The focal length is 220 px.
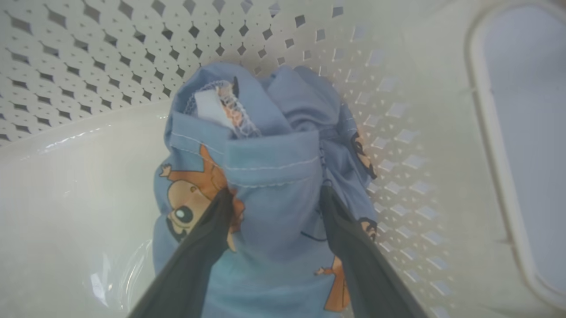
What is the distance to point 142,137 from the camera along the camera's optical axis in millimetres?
173

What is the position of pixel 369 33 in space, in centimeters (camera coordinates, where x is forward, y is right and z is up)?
(9.0, 3.6, 5.9)

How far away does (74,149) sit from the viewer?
0.153m

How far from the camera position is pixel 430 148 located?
92 mm

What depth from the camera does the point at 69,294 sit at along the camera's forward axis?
0.160 meters

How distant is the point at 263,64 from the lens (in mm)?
131

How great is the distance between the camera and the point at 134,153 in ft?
0.578

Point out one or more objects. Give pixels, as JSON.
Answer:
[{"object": "clothes", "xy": [269, 159]}]

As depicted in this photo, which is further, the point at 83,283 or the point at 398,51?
the point at 83,283

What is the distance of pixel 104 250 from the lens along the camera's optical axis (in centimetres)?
16.9

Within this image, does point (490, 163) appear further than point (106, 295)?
No

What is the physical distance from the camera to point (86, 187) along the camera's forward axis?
0.553 feet

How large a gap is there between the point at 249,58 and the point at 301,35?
3.5cm

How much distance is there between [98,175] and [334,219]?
0.193m

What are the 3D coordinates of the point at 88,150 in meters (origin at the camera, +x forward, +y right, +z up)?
(0.160, -0.153, 0.017)

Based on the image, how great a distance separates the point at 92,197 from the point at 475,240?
0.251 metres

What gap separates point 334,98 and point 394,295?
0.092m

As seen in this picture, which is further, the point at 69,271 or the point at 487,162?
the point at 69,271
